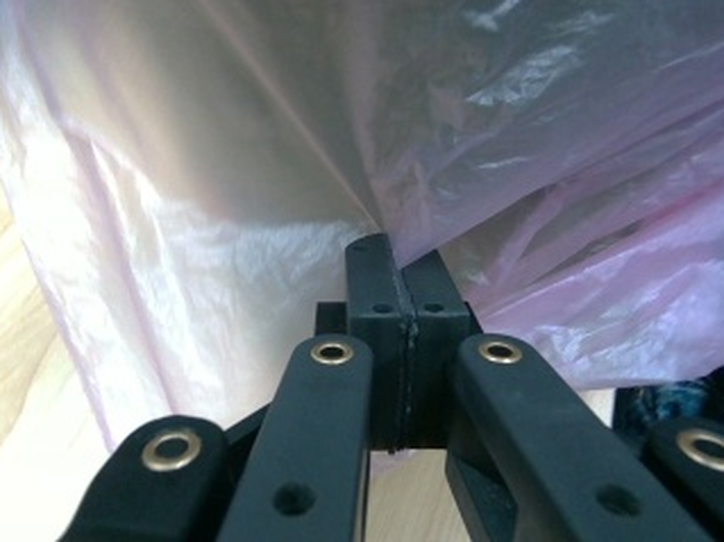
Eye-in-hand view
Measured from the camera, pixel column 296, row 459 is 0.054 m away.
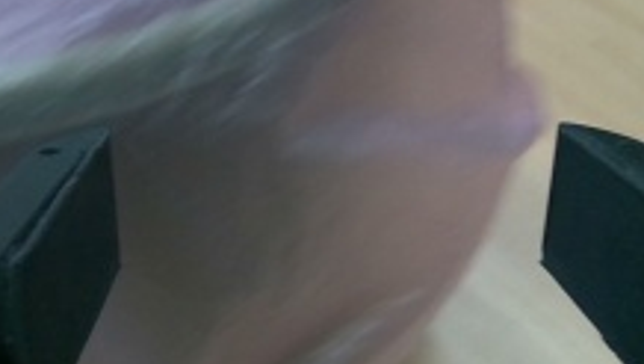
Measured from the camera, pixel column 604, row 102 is 0.372 m away.
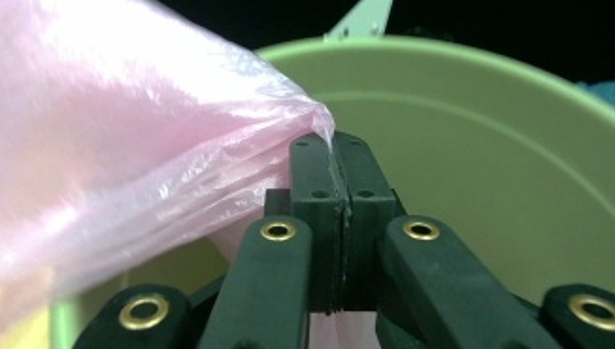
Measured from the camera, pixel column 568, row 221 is 0.189 m away.
